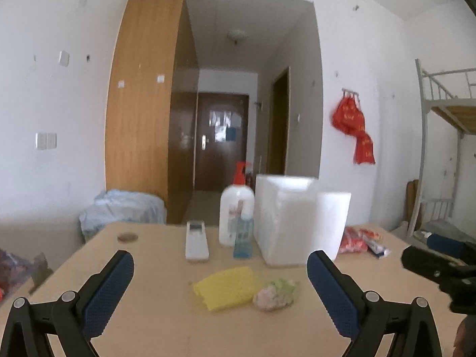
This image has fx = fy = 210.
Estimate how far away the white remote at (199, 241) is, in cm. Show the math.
Physical size ≈ 4.9 cm
Endpoints: (185, 241), (207, 241)
Size in the image = 207 − 185 = 22 px
Depth = focal length × physical size ÷ size in the image = 210 × 4.9 ÷ 22 = 46.8 cm
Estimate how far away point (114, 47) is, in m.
1.357
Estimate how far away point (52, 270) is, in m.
0.872
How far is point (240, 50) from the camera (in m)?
2.711
